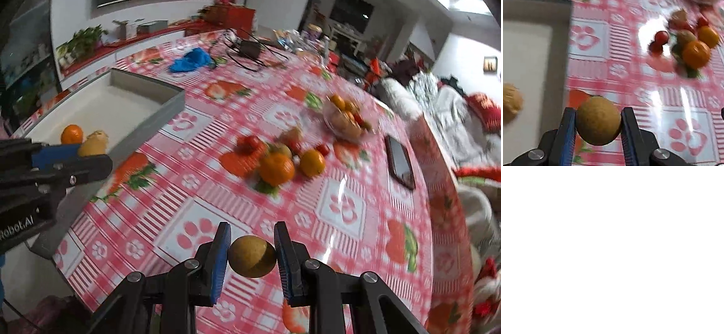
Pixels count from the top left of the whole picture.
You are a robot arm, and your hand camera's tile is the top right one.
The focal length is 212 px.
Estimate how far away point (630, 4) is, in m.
0.327
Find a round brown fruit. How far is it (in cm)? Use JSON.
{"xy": [598, 125], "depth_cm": 10.2}
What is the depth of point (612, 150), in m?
0.181
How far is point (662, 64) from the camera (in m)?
0.256
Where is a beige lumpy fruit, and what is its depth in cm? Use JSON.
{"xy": [507, 99], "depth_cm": 16.6}
